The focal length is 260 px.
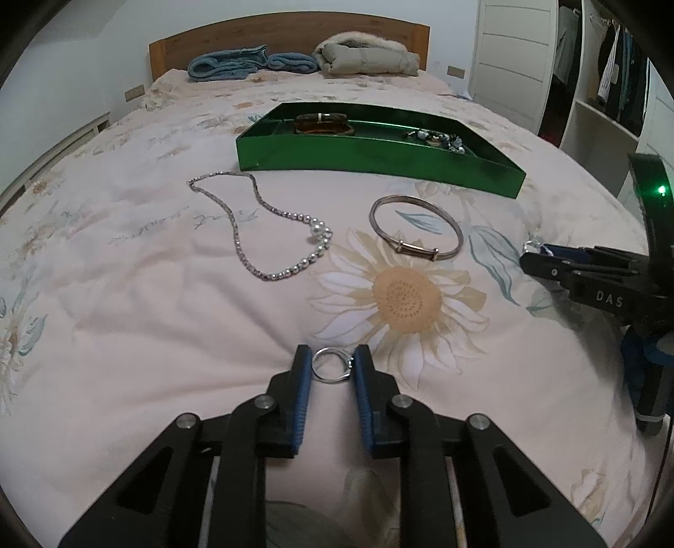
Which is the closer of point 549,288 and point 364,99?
point 549,288

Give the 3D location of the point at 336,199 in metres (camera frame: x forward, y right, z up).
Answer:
(0.188, 0.002, 0.064)

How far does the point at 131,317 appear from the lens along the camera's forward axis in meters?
0.116

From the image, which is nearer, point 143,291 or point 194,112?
point 143,291

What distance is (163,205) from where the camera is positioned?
0.617ft

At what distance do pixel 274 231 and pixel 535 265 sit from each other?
7.24 inches

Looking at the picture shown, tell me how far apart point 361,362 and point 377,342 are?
16 millimetres

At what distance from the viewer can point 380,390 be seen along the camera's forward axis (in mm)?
87

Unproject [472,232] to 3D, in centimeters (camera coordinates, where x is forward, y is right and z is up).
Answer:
(17.3, 10.4, 3.9)

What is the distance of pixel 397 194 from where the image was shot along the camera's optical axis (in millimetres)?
198

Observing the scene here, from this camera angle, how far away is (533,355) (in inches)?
4.18

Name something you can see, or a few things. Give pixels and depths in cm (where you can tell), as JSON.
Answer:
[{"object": "small silver ring", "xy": [332, 366]}, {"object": "green tray", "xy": [379, 161], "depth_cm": 21.4}, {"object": "floral bedspread", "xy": [127, 337], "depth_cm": 10.8}, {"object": "beige coat", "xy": [367, 53]}, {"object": "pearl-and-chain necklace", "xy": [270, 227]}, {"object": "plain metal bangle", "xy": [415, 229]}]

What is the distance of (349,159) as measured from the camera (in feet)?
0.704

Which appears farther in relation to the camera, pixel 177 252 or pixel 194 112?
pixel 194 112

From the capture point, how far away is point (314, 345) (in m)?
0.111

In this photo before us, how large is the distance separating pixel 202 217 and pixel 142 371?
0.120 m

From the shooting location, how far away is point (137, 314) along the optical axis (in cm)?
11.8

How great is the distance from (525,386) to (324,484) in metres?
0.103
